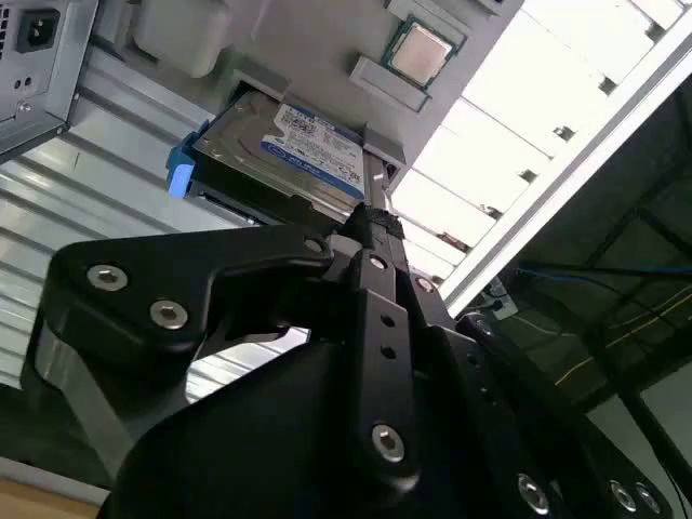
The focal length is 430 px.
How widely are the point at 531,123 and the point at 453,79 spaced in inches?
2.89

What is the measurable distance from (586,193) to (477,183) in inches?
40.59

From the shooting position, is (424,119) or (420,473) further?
(424,119)

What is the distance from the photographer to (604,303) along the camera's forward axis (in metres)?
1.385

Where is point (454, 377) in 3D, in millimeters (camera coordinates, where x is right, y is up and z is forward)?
(22, -24, 86)

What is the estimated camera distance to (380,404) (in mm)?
69

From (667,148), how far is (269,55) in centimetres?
124.0

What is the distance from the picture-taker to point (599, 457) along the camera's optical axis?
0.084 metres

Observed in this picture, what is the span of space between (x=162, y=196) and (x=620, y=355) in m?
1.665

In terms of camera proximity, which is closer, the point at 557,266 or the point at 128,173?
the point at 128,173

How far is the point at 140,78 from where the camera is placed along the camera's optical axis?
30.8 cm

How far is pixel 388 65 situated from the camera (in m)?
0.289

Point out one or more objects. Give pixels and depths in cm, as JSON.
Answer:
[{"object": "disk", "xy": [283, 151], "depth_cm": 21.6}]

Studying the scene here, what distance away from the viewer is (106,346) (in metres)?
0.068

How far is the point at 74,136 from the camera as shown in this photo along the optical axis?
0.332 meters

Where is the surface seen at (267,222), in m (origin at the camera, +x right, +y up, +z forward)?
(-0.034, 0.016, 0.193)

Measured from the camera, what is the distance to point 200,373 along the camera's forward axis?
47.6 centimetres

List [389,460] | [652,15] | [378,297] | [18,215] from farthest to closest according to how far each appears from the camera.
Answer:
[18,215] → [652,15] → [378,297] → [389,460]
